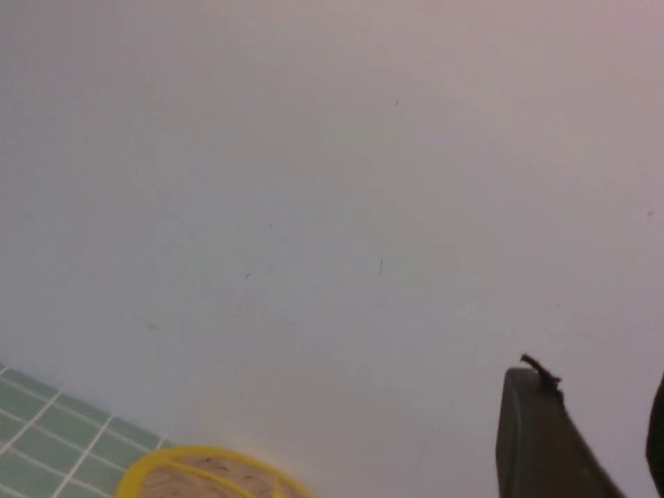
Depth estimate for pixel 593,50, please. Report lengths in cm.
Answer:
Approx. 46.7 centimetres.
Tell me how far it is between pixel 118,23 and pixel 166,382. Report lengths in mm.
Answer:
Approx. 299 millimetres.
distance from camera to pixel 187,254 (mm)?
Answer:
Approx. 534 millimetres.
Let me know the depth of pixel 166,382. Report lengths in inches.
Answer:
Approx. 22.0 inches.
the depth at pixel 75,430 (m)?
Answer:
Approx. 0.496 metres.
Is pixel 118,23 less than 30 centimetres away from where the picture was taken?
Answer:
No.
